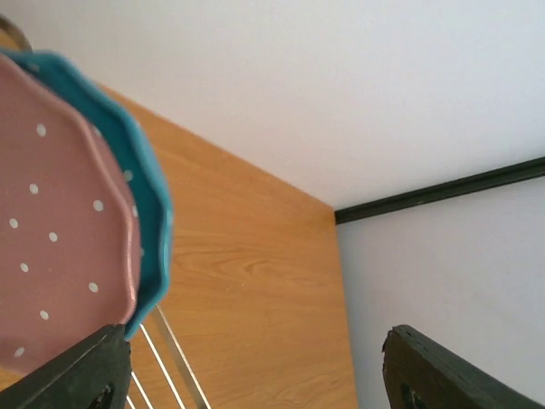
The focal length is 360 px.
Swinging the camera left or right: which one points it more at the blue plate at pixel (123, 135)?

Left

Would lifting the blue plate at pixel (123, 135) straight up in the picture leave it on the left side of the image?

Yes

